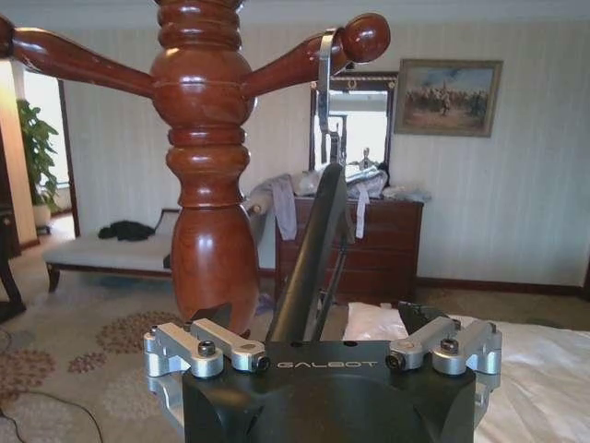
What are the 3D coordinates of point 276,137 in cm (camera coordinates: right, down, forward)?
(-18.9, -79.8, 329.5)

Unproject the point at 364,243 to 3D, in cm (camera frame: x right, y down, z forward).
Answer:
(54.7, 13.9, 294.5)

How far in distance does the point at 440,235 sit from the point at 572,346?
6.777 feet

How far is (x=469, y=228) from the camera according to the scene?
3.285 m

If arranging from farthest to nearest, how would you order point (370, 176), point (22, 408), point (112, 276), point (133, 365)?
point (112, 276) → point (370, 176) → point (133, 365) → point (22, 408)

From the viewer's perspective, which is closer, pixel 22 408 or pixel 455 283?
pixel 22 408

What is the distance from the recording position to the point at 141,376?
2.043 metres

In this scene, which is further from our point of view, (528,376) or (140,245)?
(140,245)

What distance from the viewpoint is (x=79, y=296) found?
3041 mm

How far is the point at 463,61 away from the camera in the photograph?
2992 mm

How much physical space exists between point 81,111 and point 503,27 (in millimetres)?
3839

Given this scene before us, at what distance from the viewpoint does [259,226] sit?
120.64 inches

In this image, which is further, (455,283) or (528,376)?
(455,283)

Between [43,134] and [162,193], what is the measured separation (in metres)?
2.265

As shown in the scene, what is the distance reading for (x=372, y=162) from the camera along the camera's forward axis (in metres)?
3.229

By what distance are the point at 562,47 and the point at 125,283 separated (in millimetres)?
4211

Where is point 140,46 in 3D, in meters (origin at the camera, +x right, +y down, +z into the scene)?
(-1.425, -1.634, 3.284)

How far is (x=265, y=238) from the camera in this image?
3.518 meters

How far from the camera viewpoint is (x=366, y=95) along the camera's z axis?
3107 millimetres

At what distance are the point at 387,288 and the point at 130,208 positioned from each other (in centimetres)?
260.8

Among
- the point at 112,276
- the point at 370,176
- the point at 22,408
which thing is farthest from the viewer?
the point at 112,276

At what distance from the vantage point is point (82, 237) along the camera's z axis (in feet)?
11.238

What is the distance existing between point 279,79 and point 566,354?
1.475 meters
